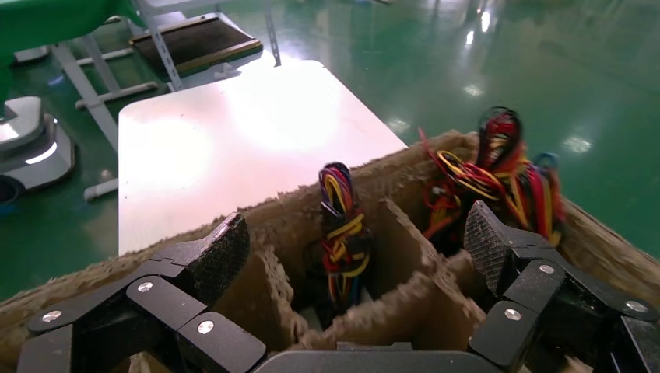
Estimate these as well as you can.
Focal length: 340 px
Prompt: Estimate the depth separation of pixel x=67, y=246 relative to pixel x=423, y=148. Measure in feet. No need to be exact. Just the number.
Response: 4

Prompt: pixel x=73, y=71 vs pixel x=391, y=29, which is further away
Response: pixel x=391, y=29

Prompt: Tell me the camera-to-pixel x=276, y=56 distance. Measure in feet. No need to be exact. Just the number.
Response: 5

